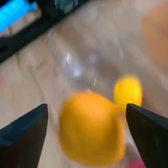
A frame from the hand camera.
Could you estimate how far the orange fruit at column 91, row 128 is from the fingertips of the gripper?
1.2cm
